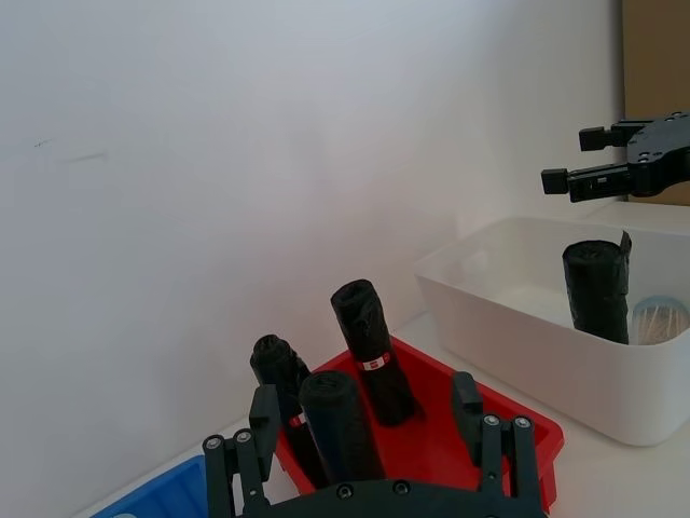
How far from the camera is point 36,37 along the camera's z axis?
1.244ft

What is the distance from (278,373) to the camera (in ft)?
1.161

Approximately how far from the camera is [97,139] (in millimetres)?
414

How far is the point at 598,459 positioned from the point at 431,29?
53.6 cm

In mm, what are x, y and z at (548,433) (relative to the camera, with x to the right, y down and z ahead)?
(149, 133, 312)

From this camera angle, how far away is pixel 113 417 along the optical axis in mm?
461

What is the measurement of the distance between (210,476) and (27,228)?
0.374m

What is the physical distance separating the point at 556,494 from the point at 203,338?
38.3cm

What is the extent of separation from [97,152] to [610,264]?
1.553 ft

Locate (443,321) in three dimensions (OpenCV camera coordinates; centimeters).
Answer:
(11.7, 8.2, 51.4)

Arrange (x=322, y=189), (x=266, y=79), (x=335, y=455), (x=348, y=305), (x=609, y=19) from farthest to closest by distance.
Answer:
(x=609, y=19), (x=322, y=189), (x=266, y=79), (x=348, y=305), (x=335, y=455)

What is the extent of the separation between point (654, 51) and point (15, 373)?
0.988 meters

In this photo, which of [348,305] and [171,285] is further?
[171,285]

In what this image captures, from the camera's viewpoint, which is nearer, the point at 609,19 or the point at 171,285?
the point at 171,285

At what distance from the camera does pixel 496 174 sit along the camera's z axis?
678 millimetres

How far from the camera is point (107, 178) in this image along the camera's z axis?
423 mm

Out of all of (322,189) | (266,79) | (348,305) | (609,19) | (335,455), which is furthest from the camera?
(609,19)

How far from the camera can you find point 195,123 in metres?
0.455

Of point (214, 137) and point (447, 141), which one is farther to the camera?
point (447, 141)

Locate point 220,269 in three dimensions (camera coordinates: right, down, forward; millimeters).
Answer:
(-147, 18, 493)

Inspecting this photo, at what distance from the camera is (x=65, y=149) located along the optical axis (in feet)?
1.321

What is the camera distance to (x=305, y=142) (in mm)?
519

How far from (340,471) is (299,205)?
1.056 feet
